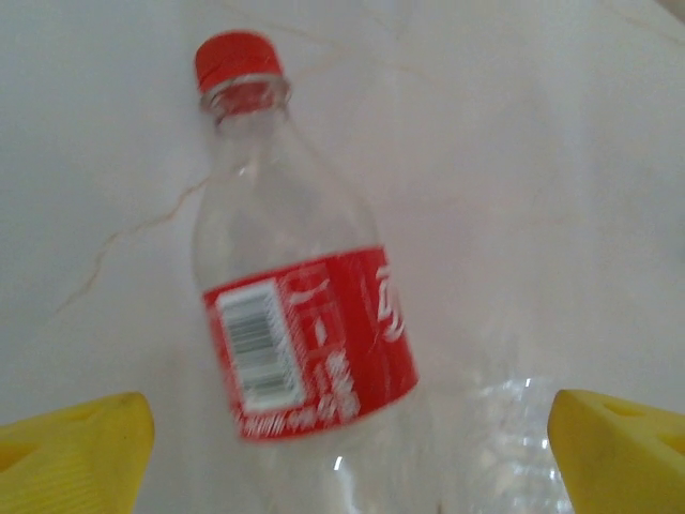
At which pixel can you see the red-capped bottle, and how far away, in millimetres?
(294, 322), 112 mm
